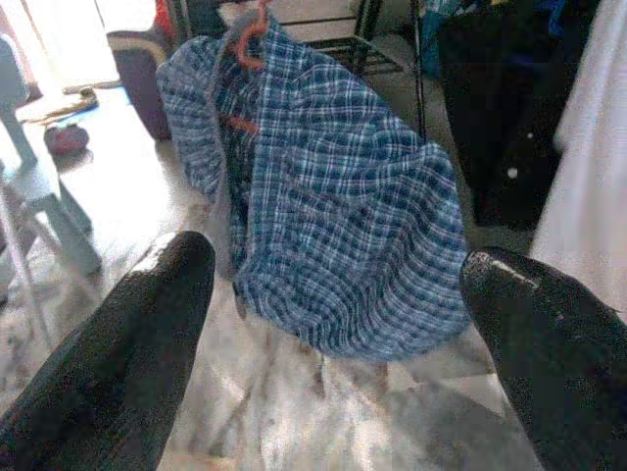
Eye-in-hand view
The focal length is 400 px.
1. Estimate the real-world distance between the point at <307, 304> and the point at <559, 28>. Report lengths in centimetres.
Close to 43.1 centimetres.
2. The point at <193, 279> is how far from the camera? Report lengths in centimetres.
It's 8.5 centimetres away.
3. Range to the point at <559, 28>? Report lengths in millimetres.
Estimated at 456 millimetres.
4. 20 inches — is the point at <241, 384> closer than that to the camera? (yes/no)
No.
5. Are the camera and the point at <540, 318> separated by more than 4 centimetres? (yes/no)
Yes.
